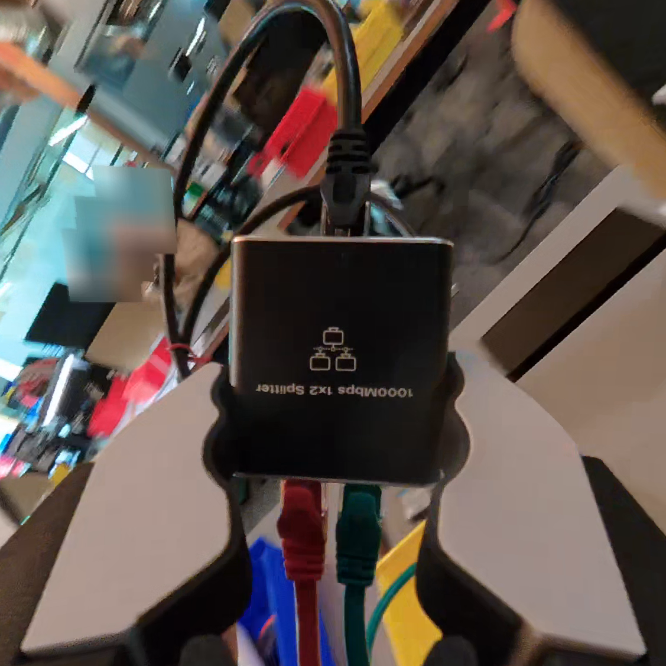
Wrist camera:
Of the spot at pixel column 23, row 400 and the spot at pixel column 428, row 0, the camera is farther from the spot at pixel column 23, row 400.
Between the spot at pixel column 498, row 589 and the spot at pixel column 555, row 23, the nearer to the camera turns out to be the spot at pixel column 498, row 589.
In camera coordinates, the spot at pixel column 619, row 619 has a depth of 5.8 cm.
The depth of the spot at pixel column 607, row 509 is 7.6 cm.
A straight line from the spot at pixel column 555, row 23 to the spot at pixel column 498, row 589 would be 48.0 cm long.
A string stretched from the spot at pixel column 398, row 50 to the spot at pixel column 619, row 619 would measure 181.8 cm.
